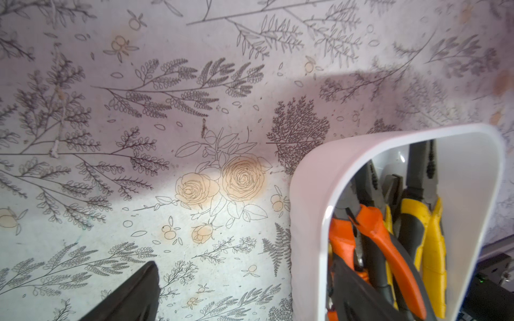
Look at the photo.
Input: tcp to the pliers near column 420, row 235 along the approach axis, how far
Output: 4.7cm
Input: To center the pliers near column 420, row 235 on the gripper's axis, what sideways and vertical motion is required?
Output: right 14.1cm / down 2.8cm
